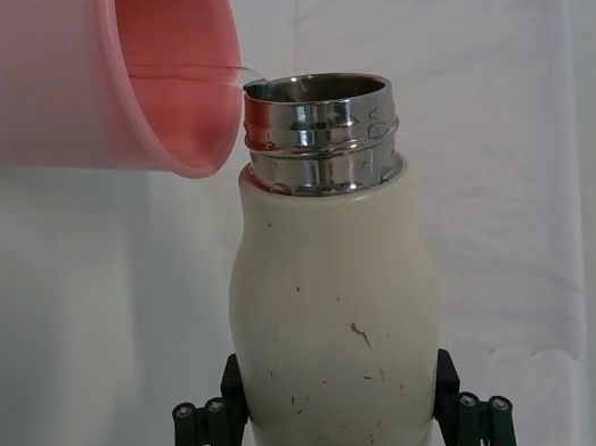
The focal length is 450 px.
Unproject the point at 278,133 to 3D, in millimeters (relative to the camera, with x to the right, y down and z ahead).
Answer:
(-5, -22, 109)

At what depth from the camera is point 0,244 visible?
15.5 cm

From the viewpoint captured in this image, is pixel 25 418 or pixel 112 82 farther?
pixel 25 418

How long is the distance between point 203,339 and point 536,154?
360 mm

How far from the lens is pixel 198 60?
146 millimetres

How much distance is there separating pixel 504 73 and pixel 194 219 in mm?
351

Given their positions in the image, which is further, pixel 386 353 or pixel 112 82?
pixel 386 353

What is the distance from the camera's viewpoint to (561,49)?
0.43 m

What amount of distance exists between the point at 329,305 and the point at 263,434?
0.06m

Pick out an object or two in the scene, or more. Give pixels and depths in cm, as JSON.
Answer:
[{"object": "thermos", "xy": [335, 318], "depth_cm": 11.8}, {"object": "cup lid", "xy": [103, 55], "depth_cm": 9.0}]

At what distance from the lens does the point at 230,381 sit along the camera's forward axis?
0.15 meters

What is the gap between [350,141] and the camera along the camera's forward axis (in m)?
0.11

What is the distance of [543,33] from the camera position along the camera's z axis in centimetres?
43.5

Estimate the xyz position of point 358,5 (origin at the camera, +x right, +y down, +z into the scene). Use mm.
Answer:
(67, -242, 490)

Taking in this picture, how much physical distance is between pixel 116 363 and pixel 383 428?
132mm

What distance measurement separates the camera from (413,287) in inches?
4.82

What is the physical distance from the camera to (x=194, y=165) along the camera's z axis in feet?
0.39

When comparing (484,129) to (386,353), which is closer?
(386,353)
